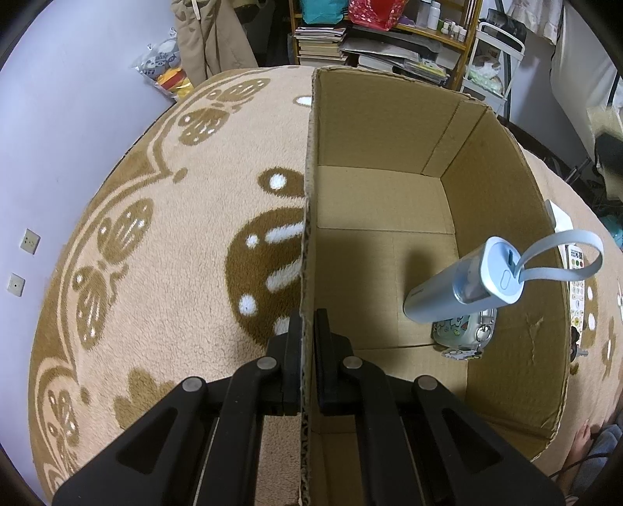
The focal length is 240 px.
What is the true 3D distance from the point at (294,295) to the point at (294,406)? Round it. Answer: about 12cm
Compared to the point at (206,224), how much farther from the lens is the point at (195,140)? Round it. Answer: about 6cm
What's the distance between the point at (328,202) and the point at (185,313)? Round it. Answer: about 16cm
